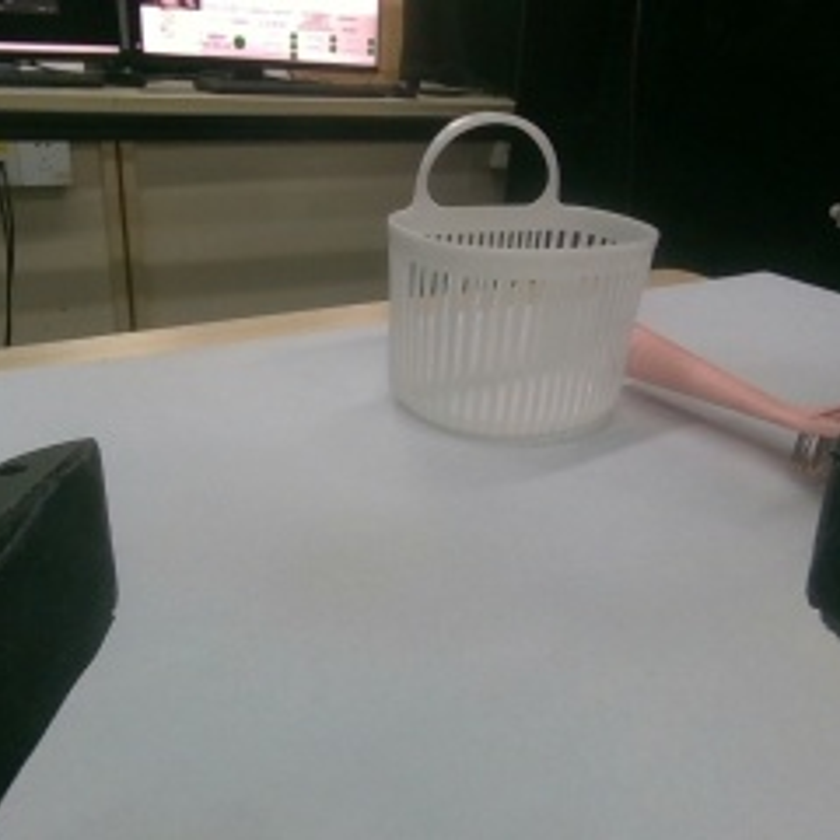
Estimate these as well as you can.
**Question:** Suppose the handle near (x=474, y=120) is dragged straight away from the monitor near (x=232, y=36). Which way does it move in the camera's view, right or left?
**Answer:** right

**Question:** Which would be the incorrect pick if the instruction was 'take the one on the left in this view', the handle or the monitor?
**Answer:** the handle

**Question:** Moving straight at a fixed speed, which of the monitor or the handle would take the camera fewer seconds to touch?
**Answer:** the handle

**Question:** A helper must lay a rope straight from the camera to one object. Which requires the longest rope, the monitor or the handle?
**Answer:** the monitor

